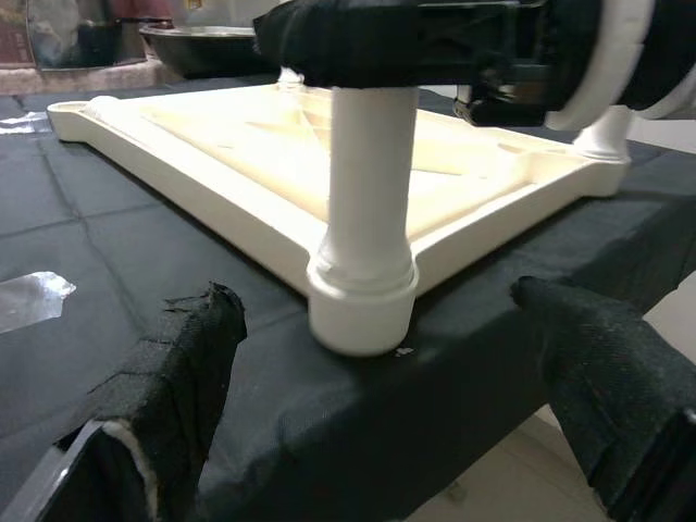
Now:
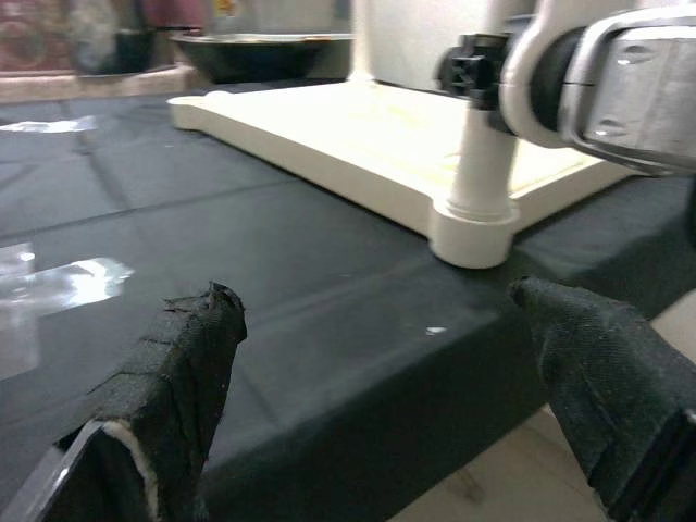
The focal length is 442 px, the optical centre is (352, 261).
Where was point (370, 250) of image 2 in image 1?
hidden
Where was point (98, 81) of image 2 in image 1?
[61, 74]
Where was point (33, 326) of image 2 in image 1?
out of view
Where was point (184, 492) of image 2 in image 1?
on the gripper
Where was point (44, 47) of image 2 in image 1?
[0, 38]
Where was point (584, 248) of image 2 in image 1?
[560, 254]
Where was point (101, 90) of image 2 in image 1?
[64, 85]
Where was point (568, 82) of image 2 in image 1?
moved
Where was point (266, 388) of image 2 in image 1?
hidden
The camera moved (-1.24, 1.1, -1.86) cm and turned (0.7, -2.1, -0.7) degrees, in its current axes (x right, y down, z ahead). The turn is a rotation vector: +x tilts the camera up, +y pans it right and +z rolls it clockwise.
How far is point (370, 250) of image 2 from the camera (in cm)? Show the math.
Same point in image 1: hidden, so can't triangulate
Estimated depth ≈ 33.2 cm
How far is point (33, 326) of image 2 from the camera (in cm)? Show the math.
Same point in image 1: out of view, so can't triangulate
Estimated depth ≈ 24.7 cm
